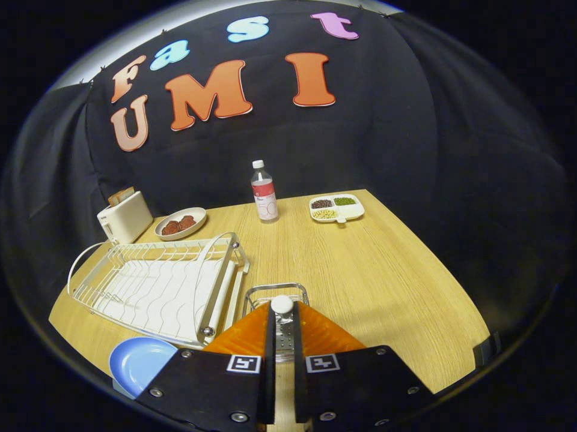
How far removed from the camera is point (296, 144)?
65.2 cm

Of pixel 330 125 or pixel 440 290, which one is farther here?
pixel 330 125

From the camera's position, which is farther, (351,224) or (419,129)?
(419,129)

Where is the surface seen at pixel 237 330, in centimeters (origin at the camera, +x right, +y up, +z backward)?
(-3.0, -7.7, -9.4)

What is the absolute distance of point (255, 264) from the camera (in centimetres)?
38.3

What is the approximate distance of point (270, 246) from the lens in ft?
1.432

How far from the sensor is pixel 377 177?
0.693 metres

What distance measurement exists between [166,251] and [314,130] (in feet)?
2.084

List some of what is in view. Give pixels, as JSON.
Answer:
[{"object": "small wire basket", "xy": [276, 292]}, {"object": "round blue plate", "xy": [138, 362]}]

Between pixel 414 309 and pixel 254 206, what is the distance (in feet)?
1.886

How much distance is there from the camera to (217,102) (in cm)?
56.4

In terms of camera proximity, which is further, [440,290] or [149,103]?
[149,103]

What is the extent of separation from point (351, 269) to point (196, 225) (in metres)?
0.447

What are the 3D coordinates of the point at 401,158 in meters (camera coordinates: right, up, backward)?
(0.433, 0.257, -0.640)

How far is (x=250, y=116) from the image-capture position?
596 millimetres

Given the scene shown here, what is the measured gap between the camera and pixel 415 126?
56.2cm

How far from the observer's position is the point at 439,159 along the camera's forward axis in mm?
600

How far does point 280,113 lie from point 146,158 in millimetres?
617
